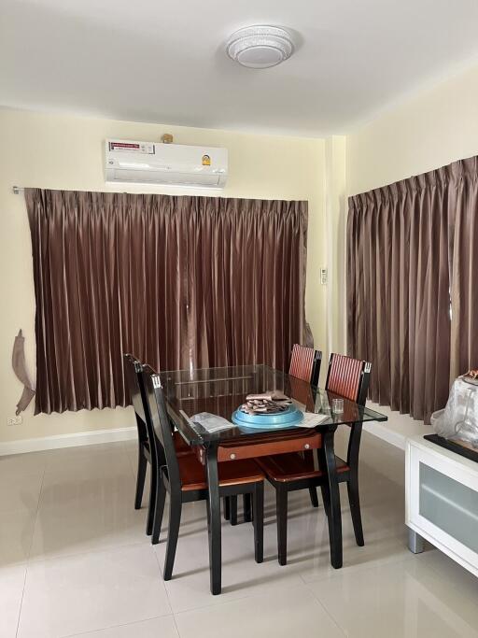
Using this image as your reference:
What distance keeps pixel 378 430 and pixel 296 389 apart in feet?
5.44

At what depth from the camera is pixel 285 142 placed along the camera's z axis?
4633mm

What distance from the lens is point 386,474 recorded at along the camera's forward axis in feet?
11.3

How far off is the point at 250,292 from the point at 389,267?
1.23 m

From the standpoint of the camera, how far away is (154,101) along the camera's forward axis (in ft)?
12.0

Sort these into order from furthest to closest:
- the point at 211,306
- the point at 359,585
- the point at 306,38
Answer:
the point at 211,306, the point at 306,38, the point at 359,585

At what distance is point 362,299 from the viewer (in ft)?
14.3

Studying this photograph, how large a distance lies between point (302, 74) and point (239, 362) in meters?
2.40

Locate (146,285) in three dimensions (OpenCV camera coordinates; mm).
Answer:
(-783, -283, 4195)

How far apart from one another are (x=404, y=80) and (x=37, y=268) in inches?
119

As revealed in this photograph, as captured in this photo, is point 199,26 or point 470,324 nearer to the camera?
point 199,26

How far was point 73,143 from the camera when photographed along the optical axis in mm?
4012

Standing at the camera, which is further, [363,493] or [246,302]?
[246,302]

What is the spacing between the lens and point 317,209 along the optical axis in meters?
4.77

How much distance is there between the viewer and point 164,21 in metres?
2.55

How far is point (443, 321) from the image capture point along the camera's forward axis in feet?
11.0

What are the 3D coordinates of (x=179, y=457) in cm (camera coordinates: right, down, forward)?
(-31, 73, 263)

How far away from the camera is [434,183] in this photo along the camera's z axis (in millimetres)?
3420

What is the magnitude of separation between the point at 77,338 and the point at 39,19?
231cm

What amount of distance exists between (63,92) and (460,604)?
3.79 metres

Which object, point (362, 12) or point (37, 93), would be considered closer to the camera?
point (362, 12)

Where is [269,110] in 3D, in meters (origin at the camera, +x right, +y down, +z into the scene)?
(0.24, -1.64, 3.92)

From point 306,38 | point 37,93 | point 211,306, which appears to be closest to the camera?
point 306,38
